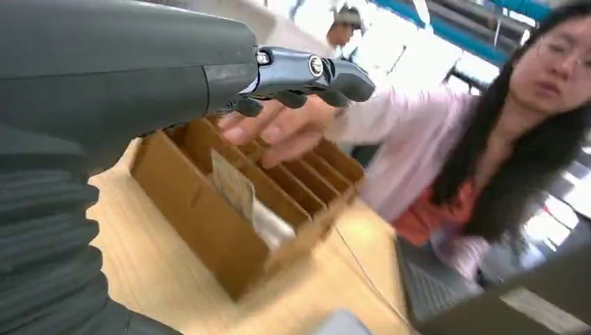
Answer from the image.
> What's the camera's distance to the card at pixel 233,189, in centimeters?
26.2
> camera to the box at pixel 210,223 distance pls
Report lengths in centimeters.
29.5
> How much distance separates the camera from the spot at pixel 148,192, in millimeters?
348
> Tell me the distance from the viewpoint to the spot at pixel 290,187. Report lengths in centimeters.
35.4
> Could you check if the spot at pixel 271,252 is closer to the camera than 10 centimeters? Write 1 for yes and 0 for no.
0
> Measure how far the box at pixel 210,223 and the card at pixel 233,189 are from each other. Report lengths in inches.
2.2
